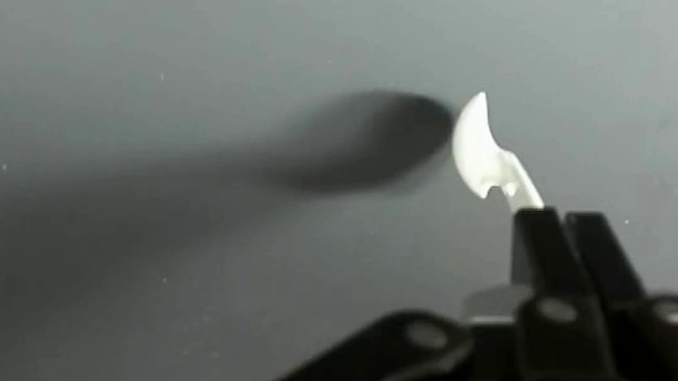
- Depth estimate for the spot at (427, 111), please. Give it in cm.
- roughly 30.1 cm
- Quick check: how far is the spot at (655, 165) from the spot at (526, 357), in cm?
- roughly 31.8 cm
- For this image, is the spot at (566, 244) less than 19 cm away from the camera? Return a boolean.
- true
